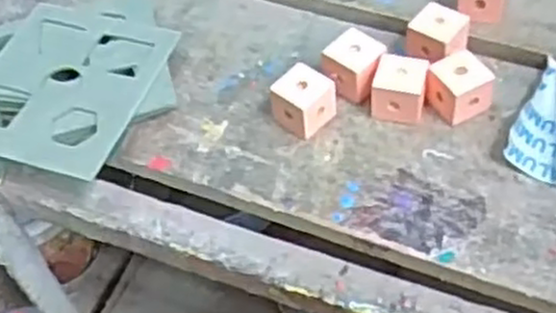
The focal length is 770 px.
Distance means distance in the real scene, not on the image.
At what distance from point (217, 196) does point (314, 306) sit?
9.3cm

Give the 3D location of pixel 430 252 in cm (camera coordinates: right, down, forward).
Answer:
(9.0, 5.7, 45.2)

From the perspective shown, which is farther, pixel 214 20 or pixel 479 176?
pixel 214 20

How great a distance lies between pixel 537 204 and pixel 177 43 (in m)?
0.28

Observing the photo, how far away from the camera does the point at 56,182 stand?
538 millimetres

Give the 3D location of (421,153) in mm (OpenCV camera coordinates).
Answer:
(92, -2, 495)

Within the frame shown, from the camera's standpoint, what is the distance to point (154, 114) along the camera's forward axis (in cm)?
53.2

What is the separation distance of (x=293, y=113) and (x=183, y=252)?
11.5 cm

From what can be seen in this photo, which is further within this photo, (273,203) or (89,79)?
(89,79)

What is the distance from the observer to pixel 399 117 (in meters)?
0.50

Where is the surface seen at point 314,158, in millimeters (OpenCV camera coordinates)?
(24, 1, 503)

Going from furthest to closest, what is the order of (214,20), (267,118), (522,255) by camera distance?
(214,20) > (267,118) > (522,255)

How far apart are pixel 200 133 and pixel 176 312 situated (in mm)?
316

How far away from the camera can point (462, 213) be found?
46.5cm

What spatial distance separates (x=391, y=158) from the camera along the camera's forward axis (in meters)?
0.50

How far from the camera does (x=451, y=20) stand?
1.726ft

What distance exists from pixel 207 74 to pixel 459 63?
17.9cm

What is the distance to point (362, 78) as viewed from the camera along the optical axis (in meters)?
0.51

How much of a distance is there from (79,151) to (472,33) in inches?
11.14

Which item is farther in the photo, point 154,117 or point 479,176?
point 154,117

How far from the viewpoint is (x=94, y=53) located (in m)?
0.56

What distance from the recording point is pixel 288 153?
0.51 meters

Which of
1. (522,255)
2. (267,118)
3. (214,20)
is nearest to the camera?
(522,255)
